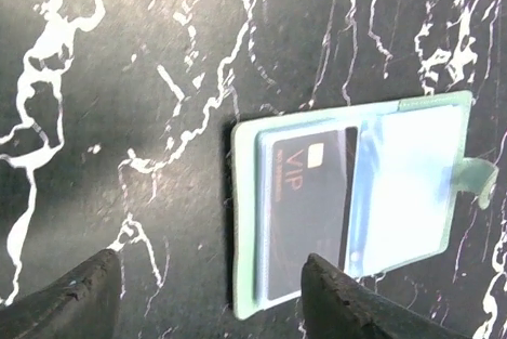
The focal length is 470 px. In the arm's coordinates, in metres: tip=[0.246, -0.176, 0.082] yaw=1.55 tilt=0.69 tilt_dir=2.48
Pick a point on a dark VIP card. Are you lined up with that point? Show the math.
Dark VIP card: pixel (311, 157)
Spot straight below the gripper: (143, 196)
Error right in the picture ≈ 0.082 m
Error up in the picture ≈ 0.012 m
Picture right, in the arm's axes = (cos(yaw), sin(yaw)) = (cos(1.55), sin(1.55)) = (0.021, 1.000)
Picture up, in the arm's axes = (-sin(yaw), cos(yaw)) = (-1.000, 0.021)
Move = error right × picture right + error up × picture up = 0.082 × (0.021, 1.000) + 0.012 × (-1.000, 0.021) = (-0.010, 0.082) m
New position = tip + move = (0.246, -0.176) + (-0.010, 0.082) = (0.236, -0.094) m
Length of the move = √((-0.010)² + 0.082²) = 0.083 m
Lined up (within 0.02 m)? 0.083 ≥ 0.02, so no
